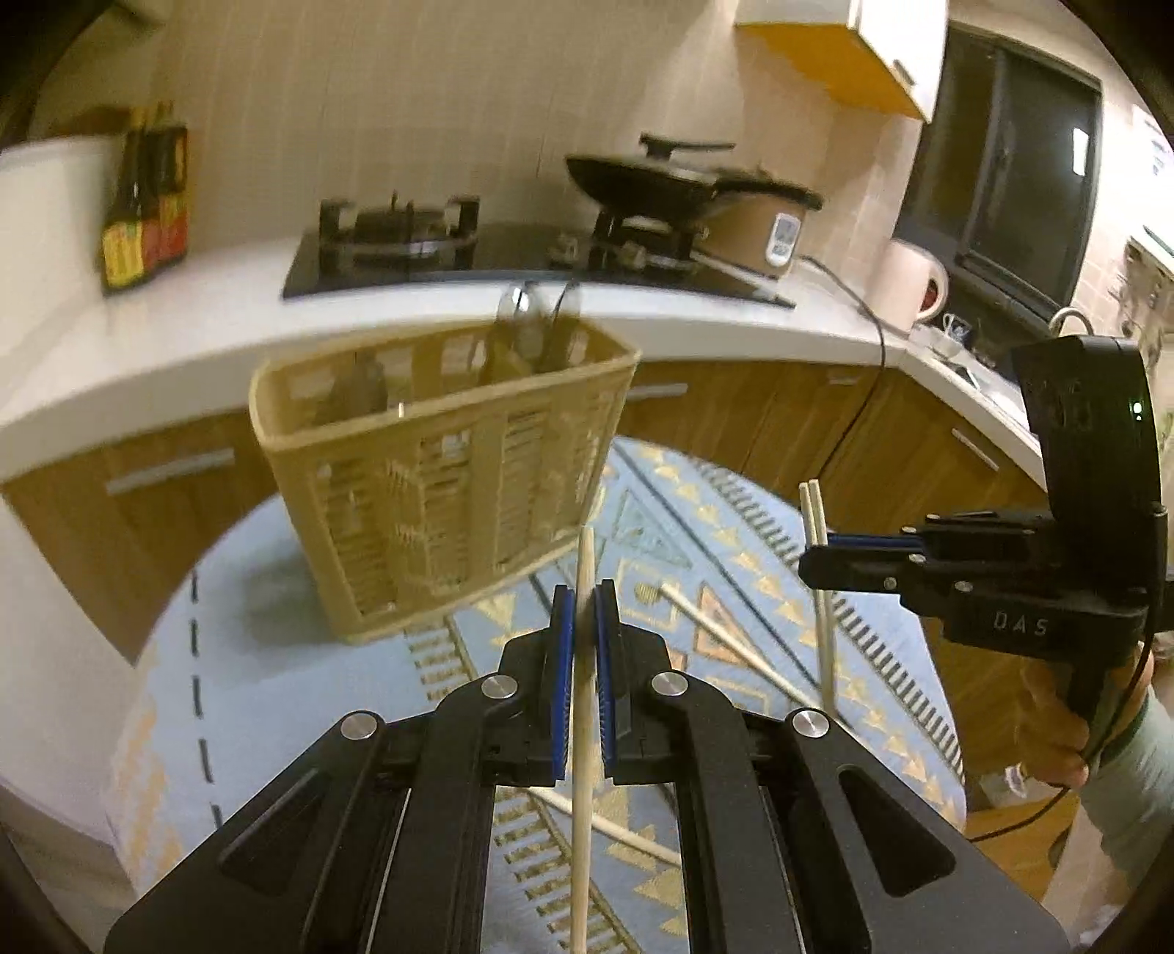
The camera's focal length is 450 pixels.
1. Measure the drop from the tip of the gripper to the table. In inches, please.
4.9 in.
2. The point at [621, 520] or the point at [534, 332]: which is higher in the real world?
The point at [534, 332].
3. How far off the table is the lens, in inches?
9.3 in.
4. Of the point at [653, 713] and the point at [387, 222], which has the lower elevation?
The point at [387, 222].
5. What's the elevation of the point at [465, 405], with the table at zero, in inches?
5.5 in.
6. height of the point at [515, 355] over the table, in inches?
4.7 in.
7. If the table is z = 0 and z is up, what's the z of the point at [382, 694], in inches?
0.0 in.
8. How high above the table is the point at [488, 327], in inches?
5.4 in.
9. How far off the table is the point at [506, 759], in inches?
6.2 in.
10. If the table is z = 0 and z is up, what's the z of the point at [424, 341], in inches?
5.3 in.
